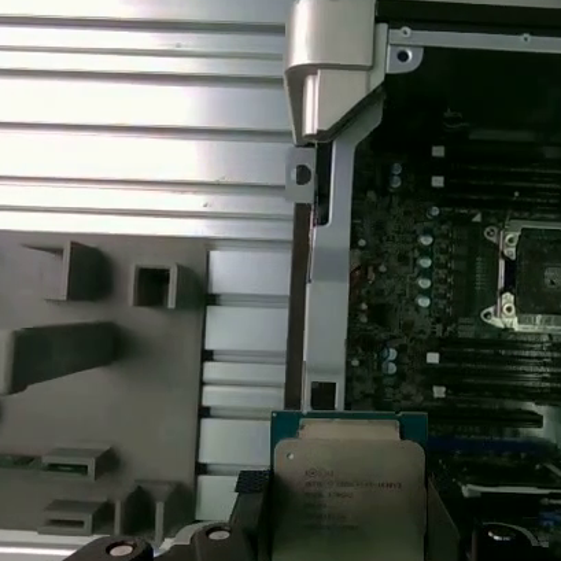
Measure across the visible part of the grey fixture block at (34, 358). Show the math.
Real size ≈ 2.8 cm
Opposite edges: (33, 327), (36, 383)
Size in the image = √((36 − 33)² + (383 − 327)²) = 56 px
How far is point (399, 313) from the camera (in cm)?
36.6
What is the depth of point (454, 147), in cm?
36.7
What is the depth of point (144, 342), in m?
0.381
